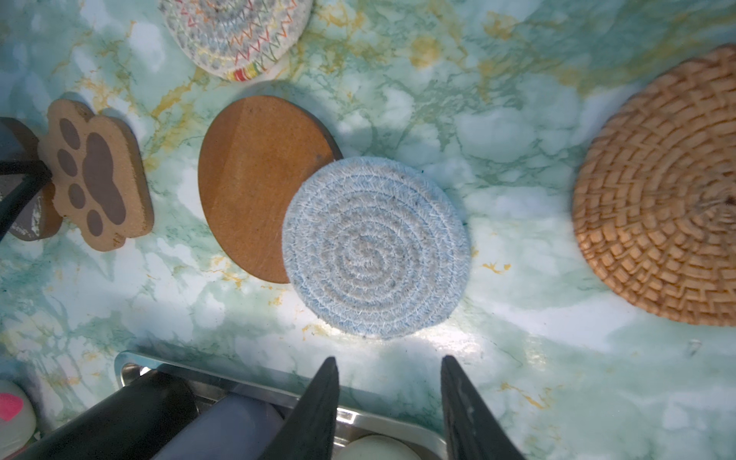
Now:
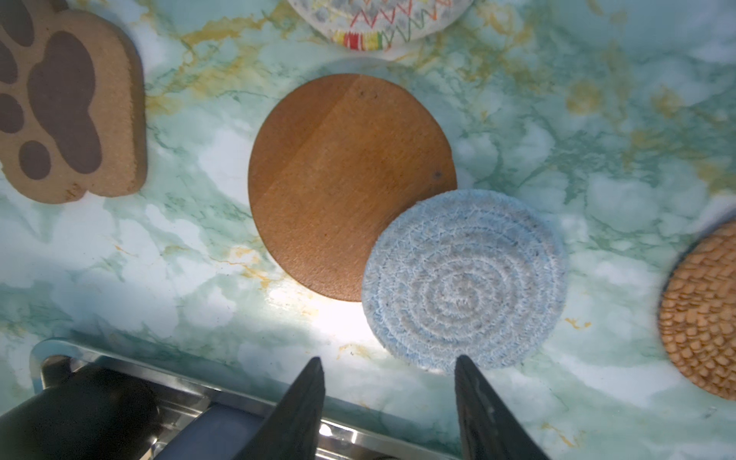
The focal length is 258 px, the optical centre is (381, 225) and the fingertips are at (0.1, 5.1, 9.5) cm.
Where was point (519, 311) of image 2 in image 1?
[425, 263]
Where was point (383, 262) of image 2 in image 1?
[292, 240]
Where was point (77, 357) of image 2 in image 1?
[142, 365]
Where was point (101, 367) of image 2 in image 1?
[157, 371]
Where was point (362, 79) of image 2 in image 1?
[248, 100]
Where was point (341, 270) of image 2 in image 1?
[275, 256]
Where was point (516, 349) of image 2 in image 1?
[438, 303]
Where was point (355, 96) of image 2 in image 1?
[247, 114]
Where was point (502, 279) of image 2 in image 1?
[396, 235]
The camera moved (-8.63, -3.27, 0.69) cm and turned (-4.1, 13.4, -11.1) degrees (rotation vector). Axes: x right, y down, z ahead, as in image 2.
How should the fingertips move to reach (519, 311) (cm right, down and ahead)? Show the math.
Match in image 1: (425, 263)
Lens distortion: small
With the camera's turn undone = (425, 263) rotated by (4.1, -13.4, 11.1) degrees = (358, 246)
Shift in x = 358 − 519 = -161 px
Pixels from centre = 358 − 381 = -23 px
Depth = (focal length × move right − pixels from centre × move ahead) ÷ shift = (258 × (-8.63) − (-23) × 0.69) ÷ (-161) = (-2226.54 − (-15.87)) ÷ (-161) = -2210.67 ÷ (-161) = 13.7 cm
Right of the camera ≈ 7.3 cm
Down from the camera ≈ 4.3 cm
From the fingertips = (right, down, depth) − fingertips = (7.3, 4.3, 13.7) − (0.1, 5.1, 9.5) = (7.2, -0.8, 4.2) cm
If I closed now, would that point be between the fingertips? no
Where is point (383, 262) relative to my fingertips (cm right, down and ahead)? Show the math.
Match in image 1: (292, 240)
Lens distortion: small
With the camera's turn undone = (292, 240) rotated by (4.1, -13.4, 11.1) degrees = (218, 196)
Shift in x = 218 − 383 = -165 px
Pixels from centre = 218 − 381 = -163 px
Depth = (focal length × move right − pixels from centre × move ahead) ÷ shift = (258 × (-8.63) − (-163) × 0.69) ÷ (-165) = (-2226.54 − (-112.47)) ÷ (-165) = -2114.07 ÷ (-165) = 12.8 cm
Right of the camera = (x − centre x) × depth ÷ focal length = (383 − 381) × 12.8 ÷ 258 = 0.1 cm
Down from the camera = (y − centre y) × depth ÷ focal length = (262 − 225) × 12.8 ÷ 258 = 1.8 cm
From the fingertips = (right, down, depth) − fingertips = (0.1, 1.8, 12.8) − (0.1, 5.1, 9.5) = (0.0, -3.3, 3.3) cm
If I closed now, would that point be between the fingertips? no
